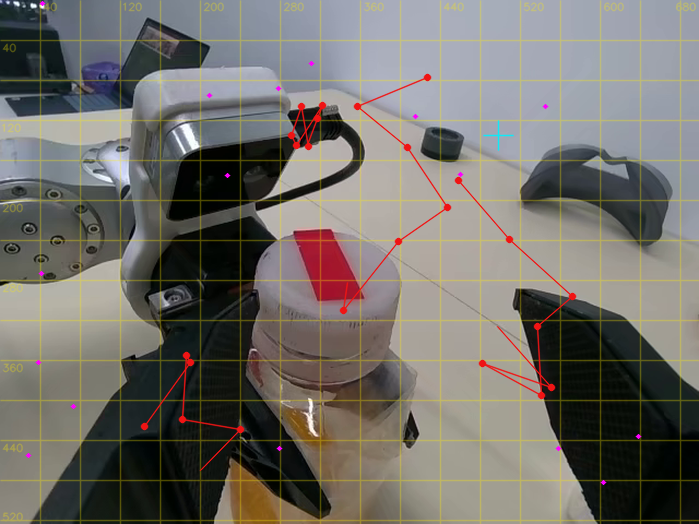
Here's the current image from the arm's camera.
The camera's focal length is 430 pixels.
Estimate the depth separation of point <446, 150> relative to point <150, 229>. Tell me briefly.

Roughly 517 millimeters.

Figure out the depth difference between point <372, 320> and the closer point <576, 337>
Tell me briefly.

It's 34 millimeters farther away.

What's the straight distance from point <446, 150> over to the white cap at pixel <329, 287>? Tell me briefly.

618 millimeters

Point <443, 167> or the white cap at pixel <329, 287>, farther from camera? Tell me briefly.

My answer is point <443, 167>.

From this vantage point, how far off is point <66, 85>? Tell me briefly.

I'd say 1043 millimeters.

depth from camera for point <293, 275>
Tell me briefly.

It's roughly 120 millimeters from the lens.

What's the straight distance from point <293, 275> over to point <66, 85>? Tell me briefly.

It's about 1228 millimeters.

